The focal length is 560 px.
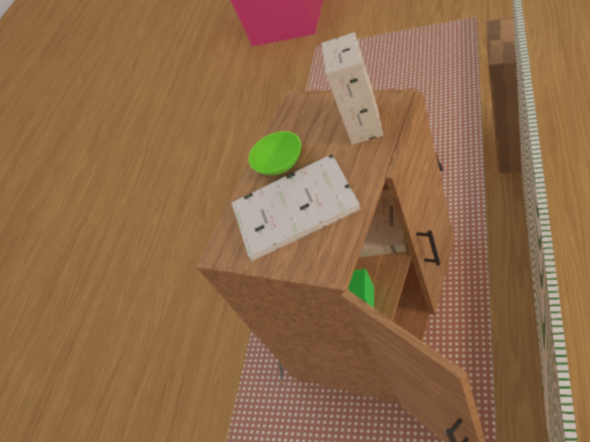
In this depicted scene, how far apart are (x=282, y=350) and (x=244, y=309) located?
19.7 centimetres

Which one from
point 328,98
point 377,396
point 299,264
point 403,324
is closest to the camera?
point 299,264

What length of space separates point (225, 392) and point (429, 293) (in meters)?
1.374

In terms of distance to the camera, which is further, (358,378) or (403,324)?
(403,324)

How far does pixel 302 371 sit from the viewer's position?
4.456 feet

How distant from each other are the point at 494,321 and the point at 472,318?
0.916m

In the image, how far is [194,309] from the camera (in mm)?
2758

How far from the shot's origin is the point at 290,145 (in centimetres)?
114.2

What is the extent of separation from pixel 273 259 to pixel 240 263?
0.208 feet

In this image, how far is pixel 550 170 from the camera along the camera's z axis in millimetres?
2533

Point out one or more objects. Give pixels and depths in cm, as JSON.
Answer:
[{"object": "book", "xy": [293, 207], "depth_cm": 103.3}, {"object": "bowl", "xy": [275, 153], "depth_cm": 115.6}, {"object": "box", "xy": [352, 88], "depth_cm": 99.7}]

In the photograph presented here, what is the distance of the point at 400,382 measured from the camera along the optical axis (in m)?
1.073

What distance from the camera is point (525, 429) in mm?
1921

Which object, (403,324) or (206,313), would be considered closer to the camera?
(403,324)

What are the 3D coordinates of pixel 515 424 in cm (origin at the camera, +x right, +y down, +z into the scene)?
(77.7, 71.8, 194.3)

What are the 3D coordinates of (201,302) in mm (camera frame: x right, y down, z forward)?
(-460, 403, 2766)

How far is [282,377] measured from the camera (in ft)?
4.730

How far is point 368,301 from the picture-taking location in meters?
1.123
